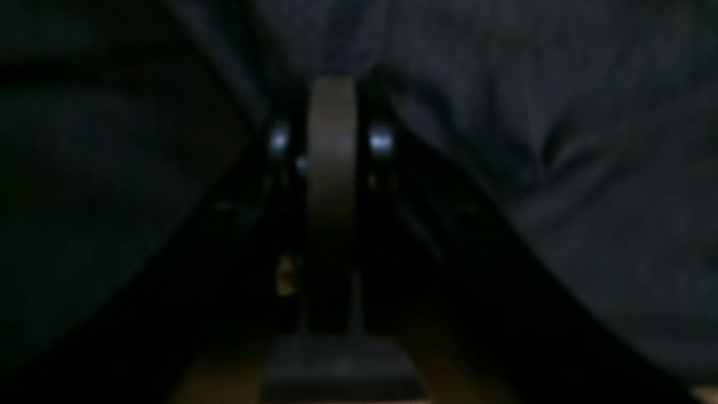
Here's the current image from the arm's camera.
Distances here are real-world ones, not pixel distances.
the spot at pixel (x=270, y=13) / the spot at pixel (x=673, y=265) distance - 5.4 inches
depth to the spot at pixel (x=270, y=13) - 6.0 inches
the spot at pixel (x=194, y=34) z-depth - 6.0 inches
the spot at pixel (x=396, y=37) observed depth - 6.2 inches
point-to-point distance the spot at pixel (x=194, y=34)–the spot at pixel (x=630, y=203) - 5.2 inches
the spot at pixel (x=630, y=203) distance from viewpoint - 6.9 inches
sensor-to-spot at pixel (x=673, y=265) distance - 7.1 inches
